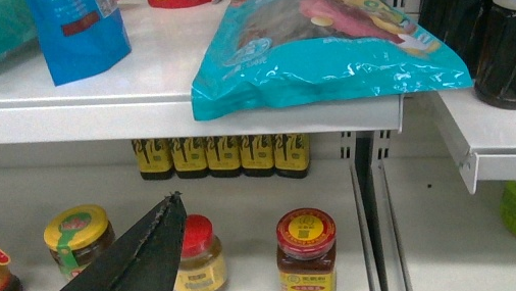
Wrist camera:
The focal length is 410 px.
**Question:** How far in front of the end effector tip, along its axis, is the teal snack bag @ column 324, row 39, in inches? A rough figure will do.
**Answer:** 9 in

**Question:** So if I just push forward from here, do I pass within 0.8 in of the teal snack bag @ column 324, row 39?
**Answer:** no

